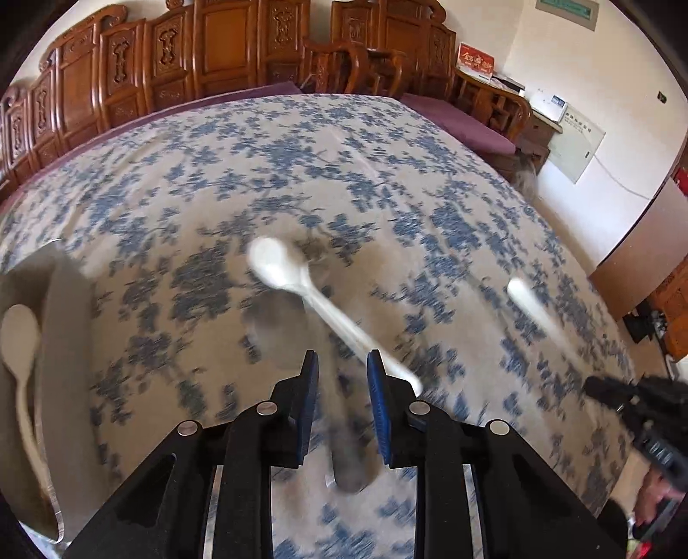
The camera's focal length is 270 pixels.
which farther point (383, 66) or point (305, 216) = point (383, 66)
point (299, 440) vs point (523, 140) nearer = point (299, 440)
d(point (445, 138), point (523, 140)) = 109 cm
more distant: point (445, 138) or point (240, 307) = point (445, 138)
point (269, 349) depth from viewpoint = 15 cm
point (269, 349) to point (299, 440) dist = 9 cm
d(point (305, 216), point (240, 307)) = 10 cm
